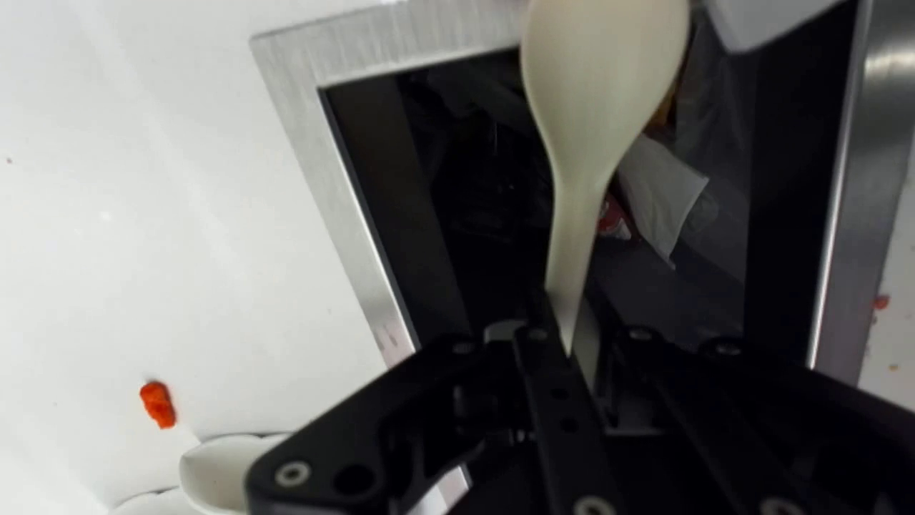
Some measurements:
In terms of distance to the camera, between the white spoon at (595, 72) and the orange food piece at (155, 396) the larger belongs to the orange food piece.
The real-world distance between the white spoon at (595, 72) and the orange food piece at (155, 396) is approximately 9.8 inches.
